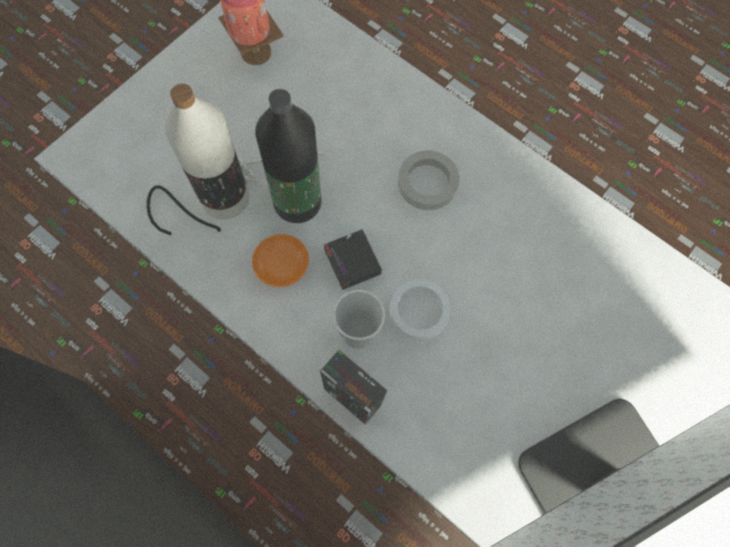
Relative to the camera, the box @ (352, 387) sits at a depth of 0.838 metres.
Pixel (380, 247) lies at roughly 1.086 metres from the camera.
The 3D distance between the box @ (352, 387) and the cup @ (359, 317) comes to 0.214 metres.
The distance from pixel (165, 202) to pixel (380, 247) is 0.396 metres.
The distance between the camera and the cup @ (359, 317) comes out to 1.035 metres.
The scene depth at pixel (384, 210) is 1.111 metres.
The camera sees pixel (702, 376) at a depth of 1.024 metres.
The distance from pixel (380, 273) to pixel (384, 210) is 0.126 metres.
